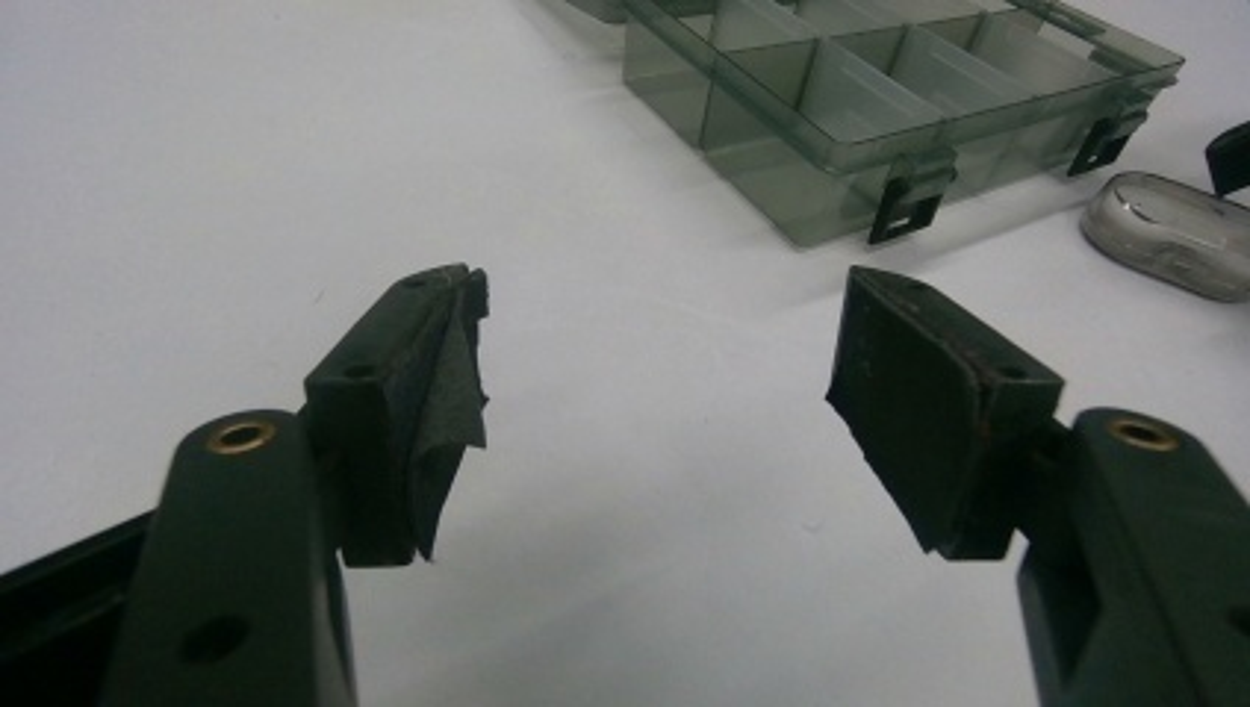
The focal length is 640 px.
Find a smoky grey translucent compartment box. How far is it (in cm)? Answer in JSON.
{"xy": [865, 110], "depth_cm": 22.8}
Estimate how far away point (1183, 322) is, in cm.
21.8
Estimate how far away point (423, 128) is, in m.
0.243
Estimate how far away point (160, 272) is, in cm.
18.1
